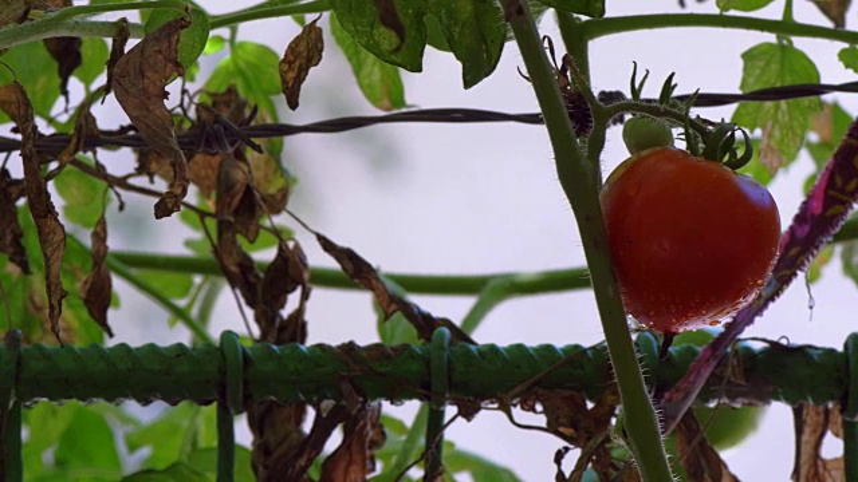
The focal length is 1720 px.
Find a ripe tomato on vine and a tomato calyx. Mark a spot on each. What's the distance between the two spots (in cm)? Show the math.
Ripe tomato on vine: at (687, 238), depth ≈ 58.5 cm
Tomato calyx: at (728, 146), depth ≈ 61.0 cm
Offset in the image plane ≈ 3.8 cm
Depth offset = 61.0 - 58.5 = 2.5 cm
Straight-line distance = √(offset in the image plane² + depth offset²) = √(3.8² + 2.5²) = 4.5 cm
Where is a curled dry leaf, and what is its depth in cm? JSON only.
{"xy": [42, 210], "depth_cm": 65.9}
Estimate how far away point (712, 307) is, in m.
0.594
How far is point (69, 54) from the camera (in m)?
0.842
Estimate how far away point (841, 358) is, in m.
0.749
